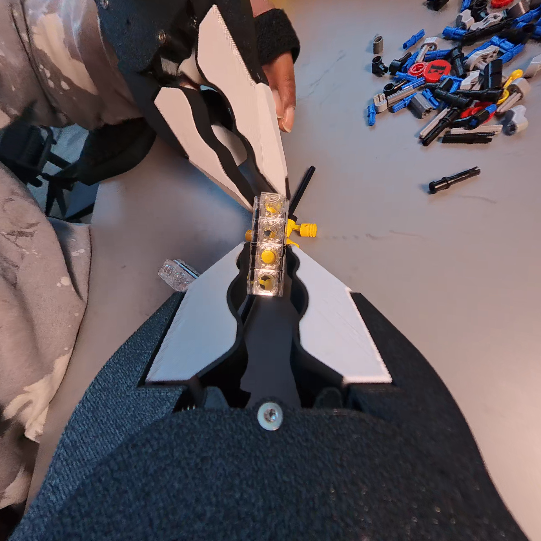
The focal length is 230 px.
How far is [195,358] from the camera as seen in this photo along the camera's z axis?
2.70 inches

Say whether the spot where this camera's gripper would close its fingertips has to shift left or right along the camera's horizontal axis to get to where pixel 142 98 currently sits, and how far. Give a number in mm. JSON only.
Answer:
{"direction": "left", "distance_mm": 87}

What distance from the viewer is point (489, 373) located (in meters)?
0.105

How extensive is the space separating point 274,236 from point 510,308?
0.125 metres

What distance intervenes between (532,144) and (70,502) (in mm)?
225

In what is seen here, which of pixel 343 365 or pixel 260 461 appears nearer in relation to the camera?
pixel 260 461

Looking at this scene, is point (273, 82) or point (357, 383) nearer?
point (357, 383)

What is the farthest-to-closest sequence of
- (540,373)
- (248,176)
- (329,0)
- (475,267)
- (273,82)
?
(329,0) → (248,176) → (273,82) → (475,267) → (540,373)

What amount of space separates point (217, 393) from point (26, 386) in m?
0.298

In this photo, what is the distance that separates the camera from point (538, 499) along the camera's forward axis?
0.290 feet

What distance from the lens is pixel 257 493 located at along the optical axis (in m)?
0.041

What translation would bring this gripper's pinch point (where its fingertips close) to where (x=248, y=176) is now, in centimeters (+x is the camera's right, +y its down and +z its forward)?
(-2.1, -7.4, 6.1)

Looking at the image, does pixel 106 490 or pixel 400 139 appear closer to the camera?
pixel 106 490

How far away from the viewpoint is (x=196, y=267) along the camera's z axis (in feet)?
0.681

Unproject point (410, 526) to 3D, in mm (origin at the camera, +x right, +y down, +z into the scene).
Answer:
(23, 43, 38)

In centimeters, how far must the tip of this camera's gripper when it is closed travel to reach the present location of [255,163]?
5.4

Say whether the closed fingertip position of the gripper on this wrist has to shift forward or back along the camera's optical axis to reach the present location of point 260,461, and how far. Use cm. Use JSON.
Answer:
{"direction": "back", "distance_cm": 10.8}

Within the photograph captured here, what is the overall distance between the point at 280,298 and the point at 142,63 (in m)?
0.173

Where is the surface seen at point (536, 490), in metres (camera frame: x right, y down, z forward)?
(0.105, 0.087, 0.090)

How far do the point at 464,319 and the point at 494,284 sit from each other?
0.074 feet

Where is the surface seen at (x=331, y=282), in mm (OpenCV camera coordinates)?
(27, 5, 101)

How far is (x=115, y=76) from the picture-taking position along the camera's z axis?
22.4cm

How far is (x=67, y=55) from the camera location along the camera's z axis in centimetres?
22.5

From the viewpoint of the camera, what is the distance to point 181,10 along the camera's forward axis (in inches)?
4.79

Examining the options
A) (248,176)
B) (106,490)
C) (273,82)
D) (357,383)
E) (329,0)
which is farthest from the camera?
(329,0)

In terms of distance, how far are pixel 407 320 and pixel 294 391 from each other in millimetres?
78

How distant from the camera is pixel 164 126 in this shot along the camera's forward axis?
6.20 inches
